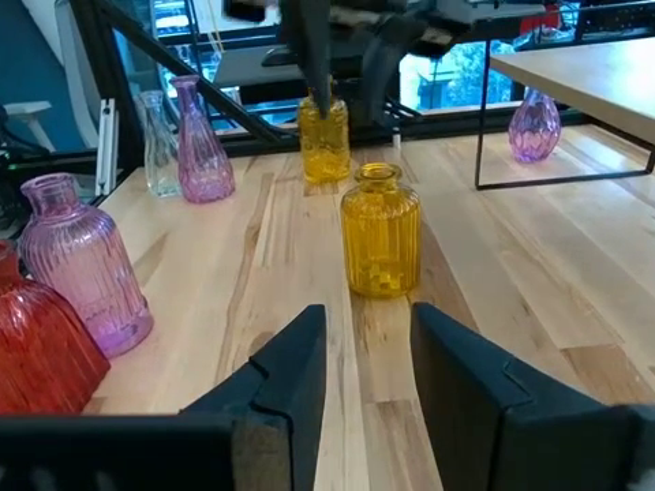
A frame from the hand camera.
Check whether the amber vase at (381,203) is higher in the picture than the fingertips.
Yes.
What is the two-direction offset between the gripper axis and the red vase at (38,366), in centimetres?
Left: 18.0 cm; down: 10.0 cm.
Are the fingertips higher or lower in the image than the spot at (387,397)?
Higher.
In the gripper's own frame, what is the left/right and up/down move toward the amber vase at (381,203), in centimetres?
Right: 2.7 cm; down: 2.7 cm.
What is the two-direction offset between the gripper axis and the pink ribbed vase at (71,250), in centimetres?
Left: 17.7 cm; down: 4.6 cm.
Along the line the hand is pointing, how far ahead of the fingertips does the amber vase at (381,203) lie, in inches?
~8.5 in.
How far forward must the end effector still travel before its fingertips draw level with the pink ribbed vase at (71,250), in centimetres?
~17.0 cm.
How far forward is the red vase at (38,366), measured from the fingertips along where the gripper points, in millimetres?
~120 mm.
